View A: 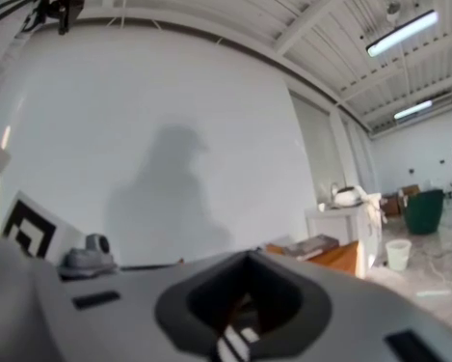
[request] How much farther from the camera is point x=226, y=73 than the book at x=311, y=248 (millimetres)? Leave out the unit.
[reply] 702
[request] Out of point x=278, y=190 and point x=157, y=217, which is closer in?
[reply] point x=157, y=217
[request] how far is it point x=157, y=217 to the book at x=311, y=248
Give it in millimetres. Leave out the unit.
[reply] 807
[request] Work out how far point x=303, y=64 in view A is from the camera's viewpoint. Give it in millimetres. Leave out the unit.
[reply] 1740
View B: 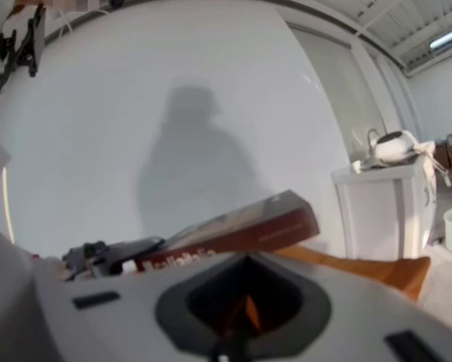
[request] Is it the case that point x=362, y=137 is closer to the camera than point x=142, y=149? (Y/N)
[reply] N
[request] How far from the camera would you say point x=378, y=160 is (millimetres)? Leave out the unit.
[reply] 529
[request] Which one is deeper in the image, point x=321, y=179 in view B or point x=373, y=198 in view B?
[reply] point x=321, y=179 in view B
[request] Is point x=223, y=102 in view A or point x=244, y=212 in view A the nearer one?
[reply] point x=244, y=212 in view A
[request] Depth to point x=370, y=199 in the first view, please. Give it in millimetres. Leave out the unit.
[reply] 1054
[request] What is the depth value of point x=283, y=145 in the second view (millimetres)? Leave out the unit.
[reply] 776
